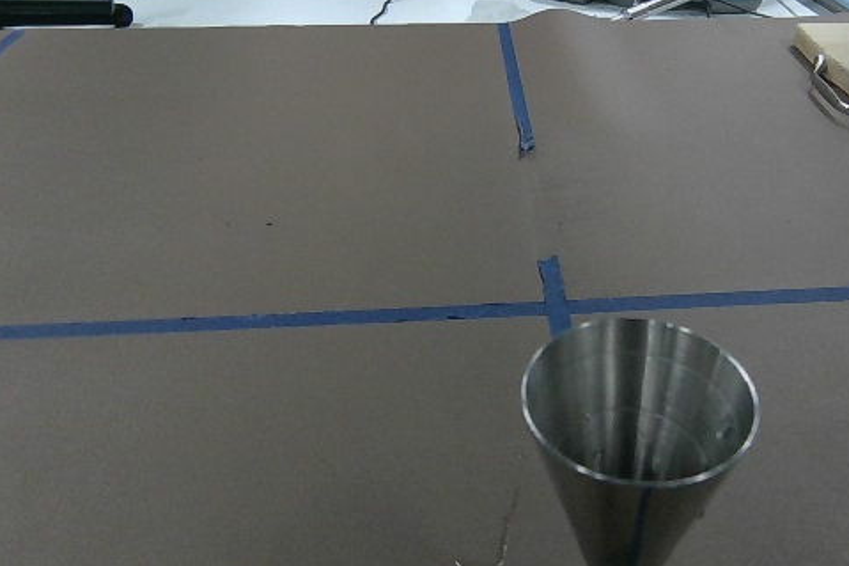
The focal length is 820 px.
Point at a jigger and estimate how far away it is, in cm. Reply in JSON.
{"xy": [638, 412], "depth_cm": 18.8}
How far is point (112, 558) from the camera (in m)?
0.265
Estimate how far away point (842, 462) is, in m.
0.305
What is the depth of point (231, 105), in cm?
56.4
